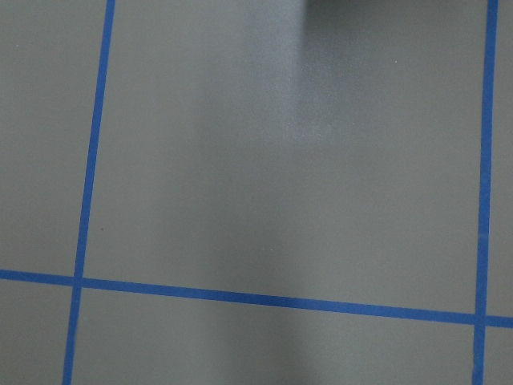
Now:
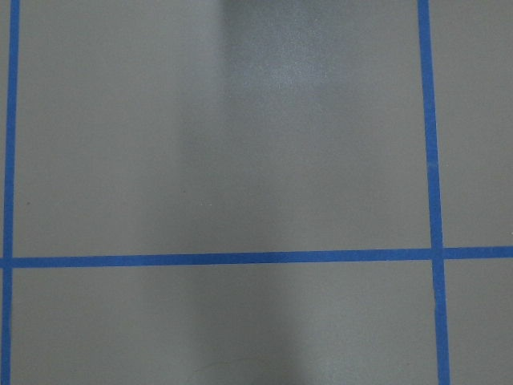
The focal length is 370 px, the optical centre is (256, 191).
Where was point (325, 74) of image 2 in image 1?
[389, 140]
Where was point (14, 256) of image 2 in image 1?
[84, 276]
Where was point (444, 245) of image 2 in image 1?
[487, 313]
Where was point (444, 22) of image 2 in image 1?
[507, 103]
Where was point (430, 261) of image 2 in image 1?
[472, 325]
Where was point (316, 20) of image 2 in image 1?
[386, 89]
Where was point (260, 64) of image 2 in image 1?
[329, 124]
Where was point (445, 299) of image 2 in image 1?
[483, 363]
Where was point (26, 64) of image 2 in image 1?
[112, 100]
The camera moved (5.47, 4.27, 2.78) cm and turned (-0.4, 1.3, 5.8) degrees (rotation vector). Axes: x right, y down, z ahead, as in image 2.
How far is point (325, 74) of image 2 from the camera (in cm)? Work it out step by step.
Match in image 1: (389, 140)
Lens distortion: small
Without the rotation = (389, 140) rotated by (0.4, -1.3, -5.8) degrees = (374, 125)
Shift in y = 125 - 74 = 51 px
Pixels from centre = 125 - 191 = -66 px
Depth = (focal length * move down - pixels from centre * move ahead) / shift = (370 * 4.27 - (-66) * 2.78) / 51 = (1579.9 - (-183.48)) / 51 = 1763.38 / 51 = 34.6 cm
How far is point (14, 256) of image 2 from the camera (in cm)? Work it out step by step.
Match in image 1: (84, 276)
Lens distortion: small
Without the rotation = (84, 276) rotated by (0.4, -1.3, -5.8) degrees = (83, 292)
Shift in x = 83 - 14 = 69 px
Pixels from centre = 83 - 256 = -173 px
Depth = (focal length * move right - pixels from centre * move ahead) / shift = (370 * 5.47 - (-173) * 2.78) / 69 = (2023.9 - (-480.94)) / 69 = 2504.84 / 69 = 36.3 cm
